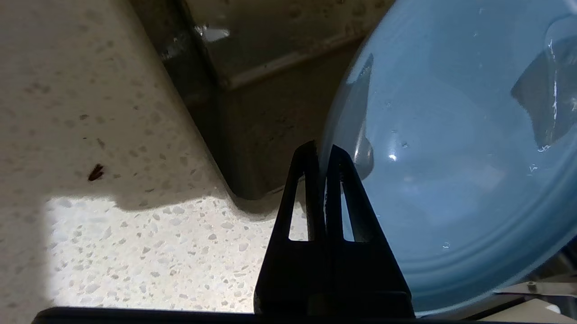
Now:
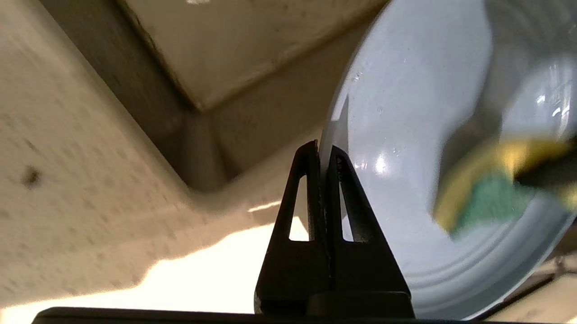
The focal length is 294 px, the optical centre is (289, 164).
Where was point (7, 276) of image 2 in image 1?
[62, 259]
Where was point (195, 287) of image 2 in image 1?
[225, 284]
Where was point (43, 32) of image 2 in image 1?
[134, 40]
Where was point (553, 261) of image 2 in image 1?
[525, 283]
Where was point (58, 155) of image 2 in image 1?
[125, 158]
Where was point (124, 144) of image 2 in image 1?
[188, 153]
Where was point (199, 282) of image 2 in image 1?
[229, 280]
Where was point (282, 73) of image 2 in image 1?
[313, 66]
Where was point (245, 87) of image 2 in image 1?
[274, 74]
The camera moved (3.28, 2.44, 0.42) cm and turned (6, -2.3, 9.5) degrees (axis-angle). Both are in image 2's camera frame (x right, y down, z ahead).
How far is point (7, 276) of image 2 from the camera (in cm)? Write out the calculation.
In image 1: (62, 259)
Lens distortion: small
Without the rotation = (62, 259) rotated by (-6, 2.3, -9.5) degrees = (92, 327)
Disparity in x = 92 − 7 = 85 px
Pixels from centre = 92 − 289 = -197 px
Depth = (focal length × move right − pixels from centre × move ahead) ÷ disparity = (294 × 3.28 − (-197) × 0.42) ÷ 85 = (964.32 − (-82.74)) ÷ 85 = 1047.06 ÷ 85 = 12.3 cm
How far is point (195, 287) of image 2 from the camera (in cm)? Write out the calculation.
In image 1: (225, 284)
Lens distortion: small
Without the rotation = (225, 284) rotated by (-6, 2.3, -9.5) degrees = (258, 329)
Disparity in x = 258 − 195 = 63 px
Pixels from centre = 258 − 289 = -31 px
Depth = (focal length × move right − pixels from centre × move ahead) ÷ disparity = (294 × 3.28 − (-31) × 0.42) ÷ 63 = (964.32 − (-13.02)) ÷ 63 = 977.34 ÷ 63 = 15.5 cm
